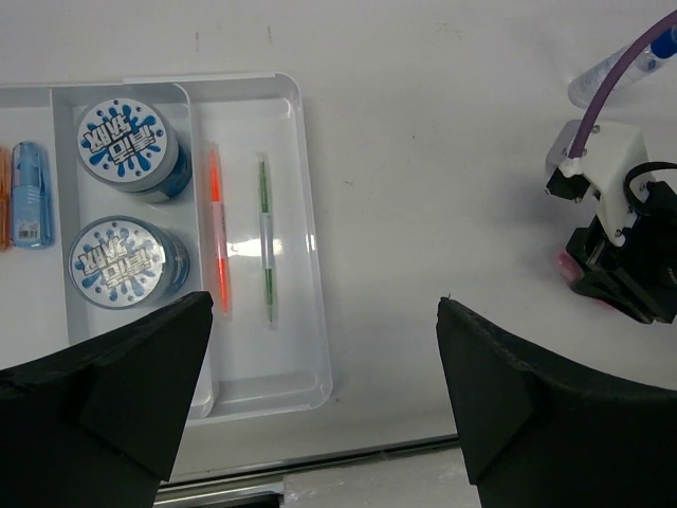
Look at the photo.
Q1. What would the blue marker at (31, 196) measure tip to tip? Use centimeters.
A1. About 8.5cm, I think.

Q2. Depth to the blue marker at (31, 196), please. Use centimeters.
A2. That's 32.4cm.

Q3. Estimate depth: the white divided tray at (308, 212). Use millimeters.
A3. Roughly 357mm.

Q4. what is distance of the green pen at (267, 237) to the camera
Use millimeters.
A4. It's about 360mm away.

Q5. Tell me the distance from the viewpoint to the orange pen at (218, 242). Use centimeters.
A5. About 35.1cm.

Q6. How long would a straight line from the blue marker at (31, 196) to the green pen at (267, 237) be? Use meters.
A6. That's roughly 0.187m.

